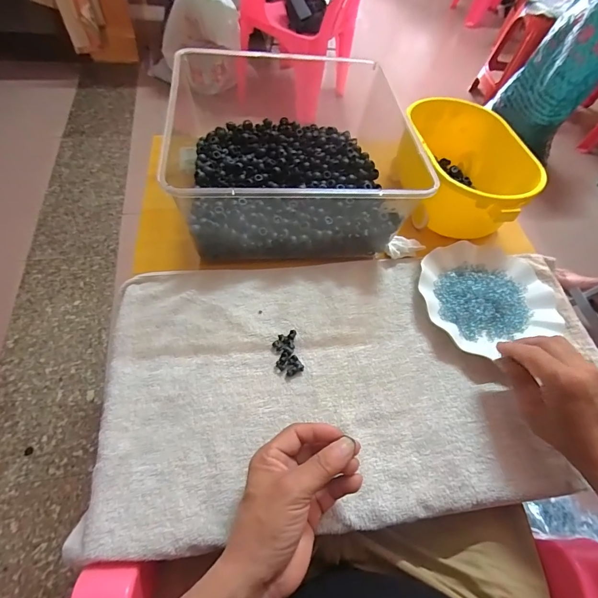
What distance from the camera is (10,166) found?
1.370m

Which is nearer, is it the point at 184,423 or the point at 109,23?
the point at 184,423

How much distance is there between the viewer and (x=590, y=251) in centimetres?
142.6

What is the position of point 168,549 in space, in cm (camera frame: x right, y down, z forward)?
(-11.4, 21.8, 31.3)

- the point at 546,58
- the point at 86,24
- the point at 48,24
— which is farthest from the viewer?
the point at 48,24

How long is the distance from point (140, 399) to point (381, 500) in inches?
10.38

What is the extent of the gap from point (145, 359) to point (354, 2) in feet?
5.119

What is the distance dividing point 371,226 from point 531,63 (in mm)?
1408

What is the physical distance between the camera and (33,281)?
100.6 centimetres

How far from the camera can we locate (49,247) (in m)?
1.077

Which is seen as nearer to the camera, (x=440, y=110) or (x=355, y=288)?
(x=355, y=288)

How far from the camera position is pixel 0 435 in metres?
0.791

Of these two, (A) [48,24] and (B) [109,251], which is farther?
(A) [48,24]

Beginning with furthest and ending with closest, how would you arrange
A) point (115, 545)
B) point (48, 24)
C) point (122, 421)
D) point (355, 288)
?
point (48, 24)
point (355, 288)
point (122, 421)
point (115, 545)

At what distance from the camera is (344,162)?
1.822ft

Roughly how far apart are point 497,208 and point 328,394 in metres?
0.325

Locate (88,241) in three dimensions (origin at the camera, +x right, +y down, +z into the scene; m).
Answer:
(-0.640, -0.175, 1.092)

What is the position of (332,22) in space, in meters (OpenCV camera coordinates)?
(0.126, -1.028, 1.336)

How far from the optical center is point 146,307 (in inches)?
17.16

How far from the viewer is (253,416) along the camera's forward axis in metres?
0.380

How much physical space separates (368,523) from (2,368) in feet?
3.106

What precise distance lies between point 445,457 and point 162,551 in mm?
284

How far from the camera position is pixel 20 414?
2.700 ft
